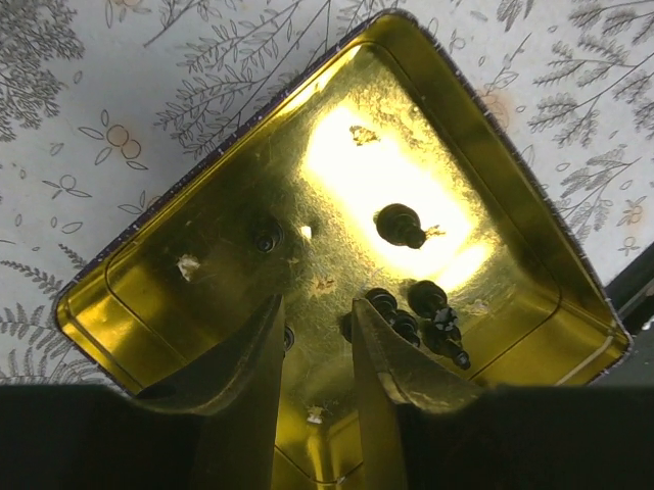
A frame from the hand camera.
In this picture, how far from the camera is the surface at x=92, y=273 in cm? Answer: 16.2
So how far away from us is the surface at x=150, y=319 in this picture in cm? Answer: 21.0
Given 11 cm, is the surface at x=528, y=301 nearer the camera than that? Answer: No.
